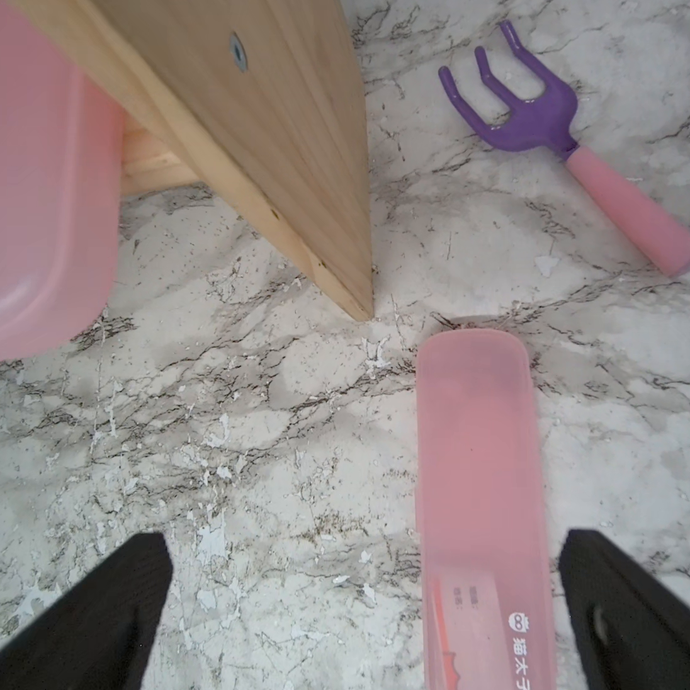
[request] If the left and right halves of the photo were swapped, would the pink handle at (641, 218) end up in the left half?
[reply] Yes.
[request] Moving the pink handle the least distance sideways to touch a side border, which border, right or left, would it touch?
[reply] Right.
